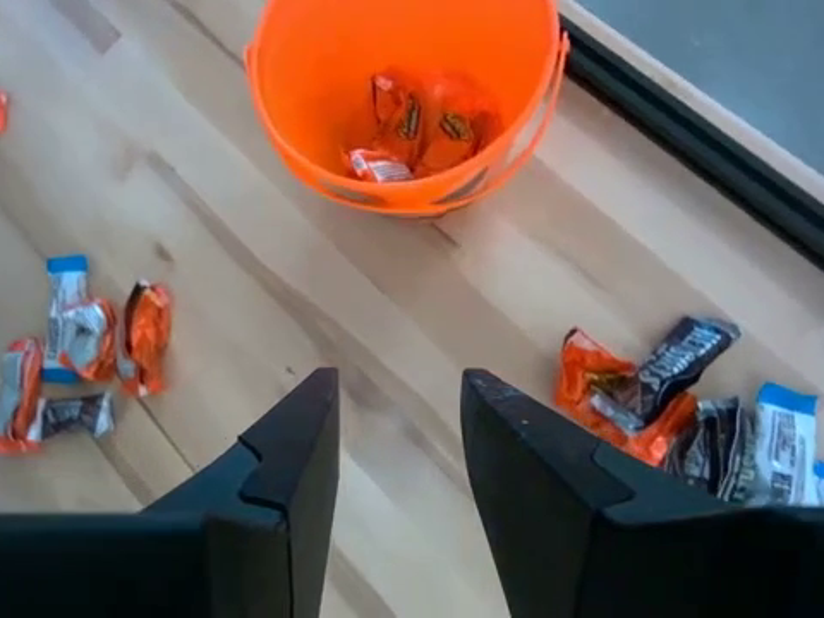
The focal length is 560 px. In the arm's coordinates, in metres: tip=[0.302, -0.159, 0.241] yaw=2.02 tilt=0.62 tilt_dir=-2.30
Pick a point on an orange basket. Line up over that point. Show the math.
Orange basket: pixel (407, 86)
Spot straight below the gripper: (483, 416)
Offset right in the picture ≈ -0.037 m
Offset up in the picture ≈ 0.210 m
Picture right, in the arm's axes = (cos(yaw), sin(yaw)) = (cos(2.02), sin(2.02)) = (-0.434, 0.901)
Picture up, in the arm's axes = (-sin(yaw), cos(yaw)) = (-0.901, -0.434)
Move = offset right · picture right + offset up · picture up = -0.037 · (-0.434, 0.901) + 0.210 · (-0.901, -0.434) = (-0.173, -0.124) m
Goal = tip + move = (0.302, -0.159) + (-0.173, -0.124) = (0.129, -0.283) m
Distance to move = √((-0.173)² + (-0.124)²) = 0.213 m
Lined up already (within 0.02 m)? 0.213 ≥ 0.02, so no
